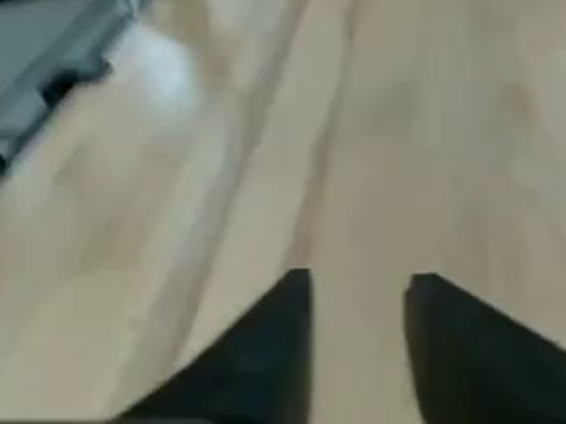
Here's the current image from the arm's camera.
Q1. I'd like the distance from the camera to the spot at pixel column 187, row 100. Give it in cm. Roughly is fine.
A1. 46

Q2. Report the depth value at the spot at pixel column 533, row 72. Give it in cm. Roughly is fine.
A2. 39

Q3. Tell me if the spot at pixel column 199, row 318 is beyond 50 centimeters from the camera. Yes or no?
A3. No

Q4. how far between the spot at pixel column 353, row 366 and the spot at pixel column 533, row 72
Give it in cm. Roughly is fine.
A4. 23

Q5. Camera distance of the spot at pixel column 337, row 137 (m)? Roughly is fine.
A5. 0.38

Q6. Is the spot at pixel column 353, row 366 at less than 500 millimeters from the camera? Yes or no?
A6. Yes

